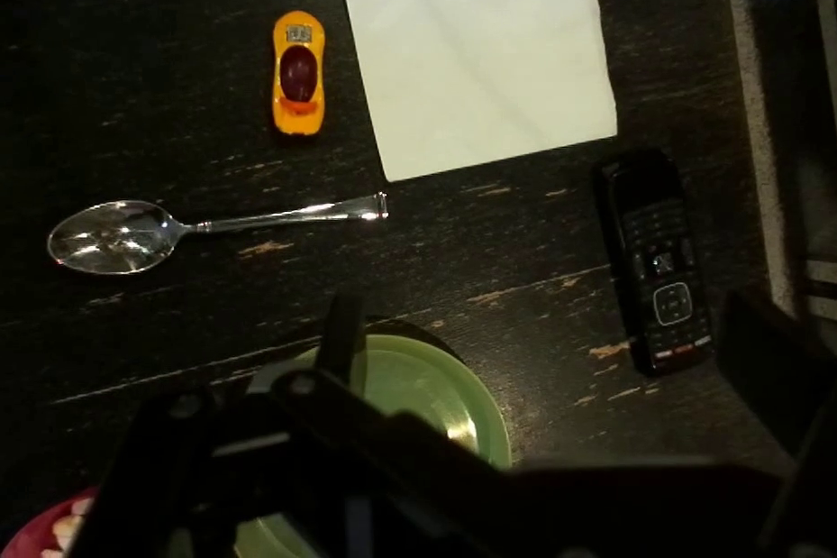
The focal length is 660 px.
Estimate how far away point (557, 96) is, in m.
0.445
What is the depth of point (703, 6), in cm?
45.8
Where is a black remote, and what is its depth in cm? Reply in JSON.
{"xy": [658, 284], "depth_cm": 44.0}
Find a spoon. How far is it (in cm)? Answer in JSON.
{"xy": [122, 234], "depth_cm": 38.9}
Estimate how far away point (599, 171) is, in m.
0.448
